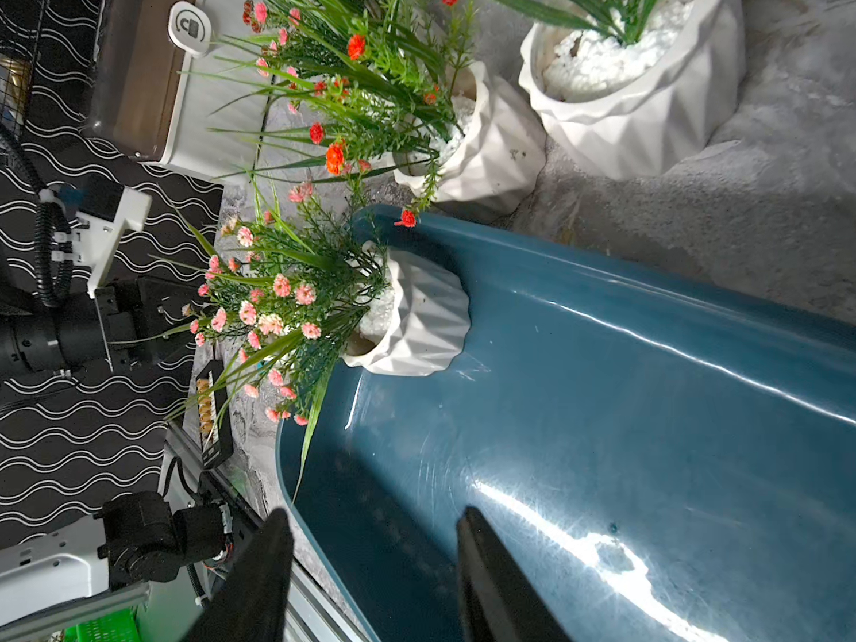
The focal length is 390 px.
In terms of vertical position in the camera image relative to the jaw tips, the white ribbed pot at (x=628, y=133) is further up.
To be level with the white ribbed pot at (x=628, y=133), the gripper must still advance 14.6cm.
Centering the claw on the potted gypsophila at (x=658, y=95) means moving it 12.5cm right and 9.2cm up.
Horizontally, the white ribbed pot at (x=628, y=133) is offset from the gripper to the right.
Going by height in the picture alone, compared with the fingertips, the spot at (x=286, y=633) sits lower.
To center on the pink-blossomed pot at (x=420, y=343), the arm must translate right.
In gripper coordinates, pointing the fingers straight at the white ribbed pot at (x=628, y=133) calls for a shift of 12.3cm right and 7.7cm up.
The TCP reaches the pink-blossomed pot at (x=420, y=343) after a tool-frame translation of 2.8cm right, 5.1cm down and 17.0cm forward.
